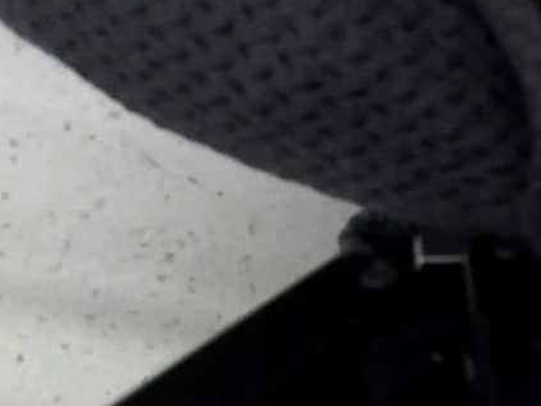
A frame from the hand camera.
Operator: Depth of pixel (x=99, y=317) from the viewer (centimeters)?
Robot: 26.2 centimeters, roughly.
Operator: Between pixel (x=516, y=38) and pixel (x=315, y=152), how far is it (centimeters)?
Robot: It comes to 3.5 centimeters.
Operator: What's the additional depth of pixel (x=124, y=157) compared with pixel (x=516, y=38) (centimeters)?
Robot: Estimated 10.8 centimeters.
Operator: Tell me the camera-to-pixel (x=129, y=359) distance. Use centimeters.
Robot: 27.0 centimeters or so.
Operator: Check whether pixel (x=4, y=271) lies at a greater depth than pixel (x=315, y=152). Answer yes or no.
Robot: Yes
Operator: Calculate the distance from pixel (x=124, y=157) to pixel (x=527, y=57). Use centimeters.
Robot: Estimated: 12.9 centimeters.
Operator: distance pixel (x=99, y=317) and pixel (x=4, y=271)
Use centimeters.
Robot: 2.8 centimeters or so.
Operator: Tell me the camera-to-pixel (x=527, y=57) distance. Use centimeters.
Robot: Looks like 12.2 centimeters.
